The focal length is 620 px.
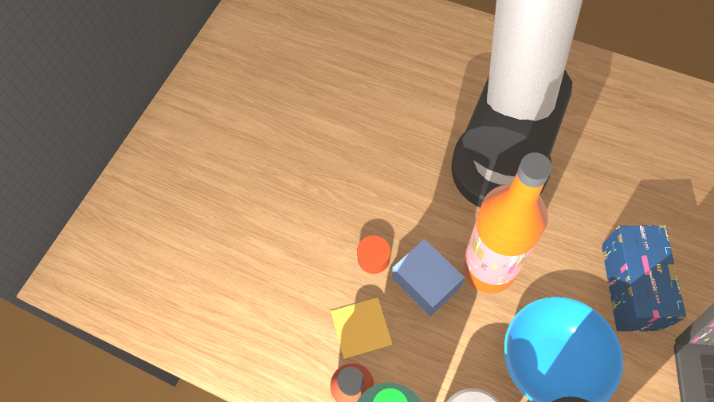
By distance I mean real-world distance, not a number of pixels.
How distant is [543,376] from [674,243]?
27.7 cm

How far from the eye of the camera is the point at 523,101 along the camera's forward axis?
0.71m

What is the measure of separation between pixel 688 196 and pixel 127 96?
0.85 meters

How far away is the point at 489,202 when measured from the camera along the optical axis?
70.0 centimetres

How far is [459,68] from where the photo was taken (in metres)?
1.03

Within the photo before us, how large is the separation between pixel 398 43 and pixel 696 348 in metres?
0.64

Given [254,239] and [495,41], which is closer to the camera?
[495,41]

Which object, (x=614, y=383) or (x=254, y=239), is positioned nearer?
(x=614, y=383)

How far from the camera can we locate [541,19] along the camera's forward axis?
59.6 cm

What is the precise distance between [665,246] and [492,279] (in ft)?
0.75

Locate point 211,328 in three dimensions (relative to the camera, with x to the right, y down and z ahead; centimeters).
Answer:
(-20.0, 17.5, 86.0)

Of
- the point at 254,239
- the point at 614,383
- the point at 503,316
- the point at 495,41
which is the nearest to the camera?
the point at 495,41

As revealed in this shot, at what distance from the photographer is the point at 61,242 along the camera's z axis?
924 millimetres

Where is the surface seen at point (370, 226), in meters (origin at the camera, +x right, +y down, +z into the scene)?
(0.019, 0.037, 0.915)

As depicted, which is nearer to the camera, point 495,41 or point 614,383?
point 495,41

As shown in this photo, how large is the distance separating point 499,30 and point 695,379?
0.51m

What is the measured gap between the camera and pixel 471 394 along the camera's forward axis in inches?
27.70

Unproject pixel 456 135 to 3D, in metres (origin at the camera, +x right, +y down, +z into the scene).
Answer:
(0.155, -0.101, 0.974)

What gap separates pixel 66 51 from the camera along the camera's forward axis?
2.649 feet

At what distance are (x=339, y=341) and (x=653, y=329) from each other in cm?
41.8

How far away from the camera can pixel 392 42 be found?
1056 mm

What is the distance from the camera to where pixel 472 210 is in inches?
36.19

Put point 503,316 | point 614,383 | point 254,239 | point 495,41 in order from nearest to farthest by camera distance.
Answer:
point 495,41, point 614,383, point 503,316, point 254,239
